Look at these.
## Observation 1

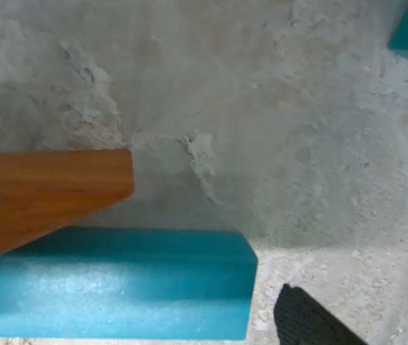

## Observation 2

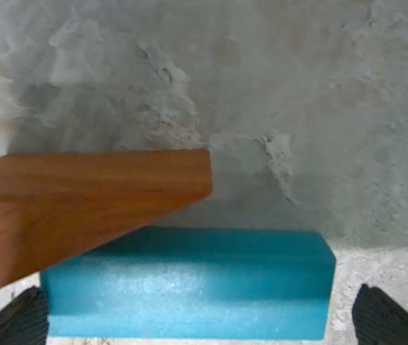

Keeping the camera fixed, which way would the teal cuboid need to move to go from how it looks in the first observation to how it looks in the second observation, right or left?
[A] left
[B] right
B

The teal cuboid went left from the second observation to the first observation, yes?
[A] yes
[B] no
A

